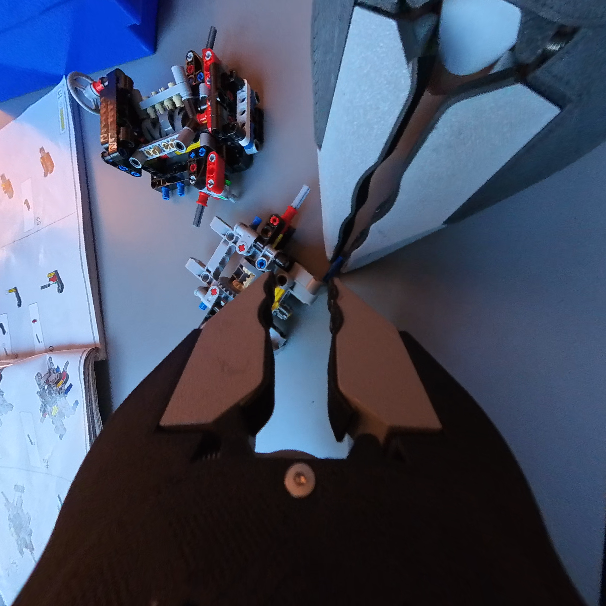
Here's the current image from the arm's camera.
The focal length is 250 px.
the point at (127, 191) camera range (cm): 22.1
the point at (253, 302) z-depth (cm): 10.8
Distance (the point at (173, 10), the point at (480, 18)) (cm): 25.4
